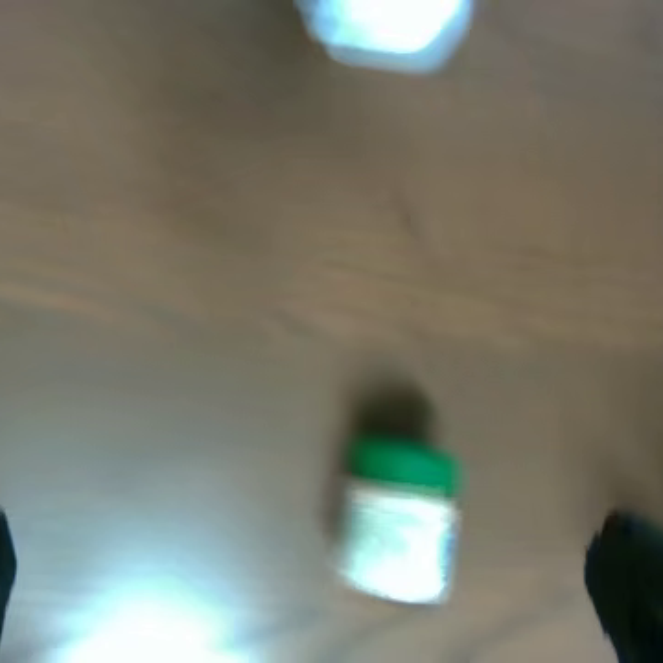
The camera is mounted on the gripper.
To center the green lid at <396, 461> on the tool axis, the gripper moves 59 millimetres to the right and 152 millimetres down.
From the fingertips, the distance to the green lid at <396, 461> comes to 269 millimetres.
